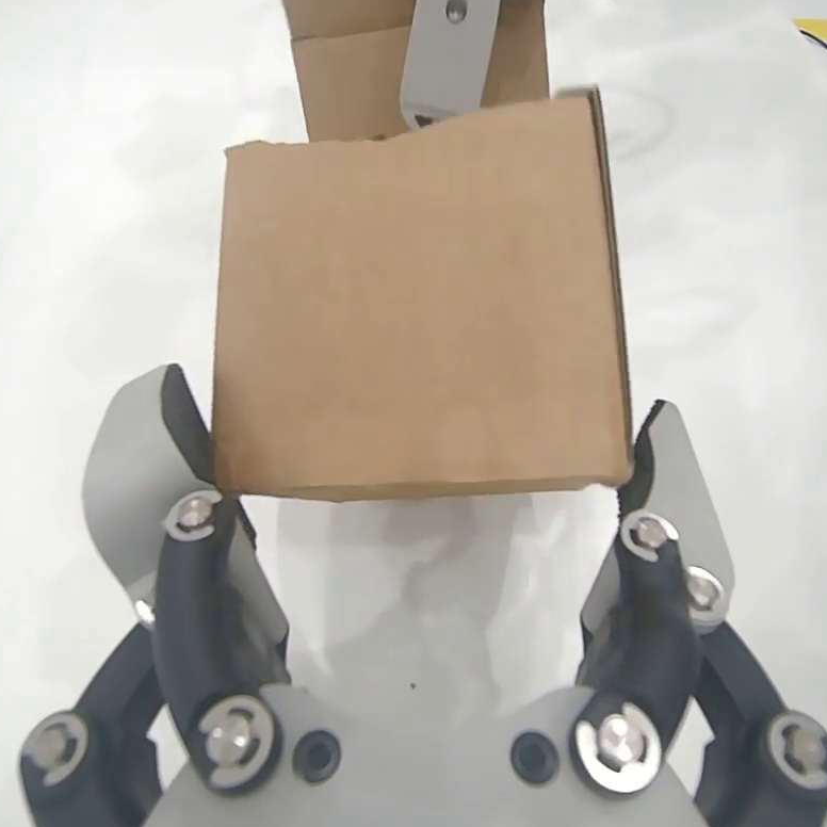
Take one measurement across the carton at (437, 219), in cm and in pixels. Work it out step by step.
Physical span ≈ 8.3 cm
Edge pixels: (222, 226), (611, 215)
Span in the image = √((611 − 222)² + (226 − 215)²) = 389 px
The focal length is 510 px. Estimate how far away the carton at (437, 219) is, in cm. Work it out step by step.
Distance from the camera = focal length × physical span ÷ span in the image = 510 × 8.3 ÷ 389 = 10.9 cm
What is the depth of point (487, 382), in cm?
10.0
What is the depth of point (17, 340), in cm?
21.1
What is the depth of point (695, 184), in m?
0.260
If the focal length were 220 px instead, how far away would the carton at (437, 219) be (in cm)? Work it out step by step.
Distance from the camera = focal length × physical span ÷ span in the image = 220 × 8.3 ÷ 389 = 4.7 cm
